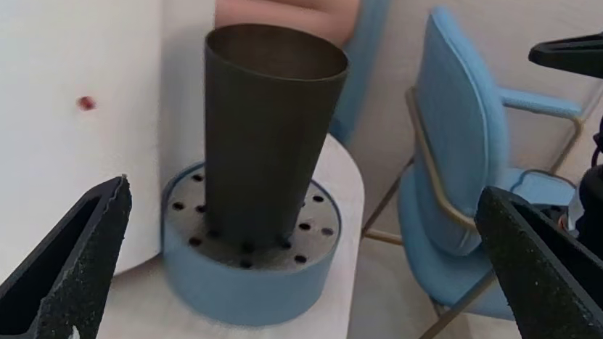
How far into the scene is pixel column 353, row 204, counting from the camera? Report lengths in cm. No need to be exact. 42 cm.
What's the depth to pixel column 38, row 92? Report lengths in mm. 207 mm.
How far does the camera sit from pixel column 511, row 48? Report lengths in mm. 1251 mm.
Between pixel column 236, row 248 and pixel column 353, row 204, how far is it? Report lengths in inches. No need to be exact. 7 in.
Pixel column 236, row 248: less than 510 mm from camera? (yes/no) Yes.
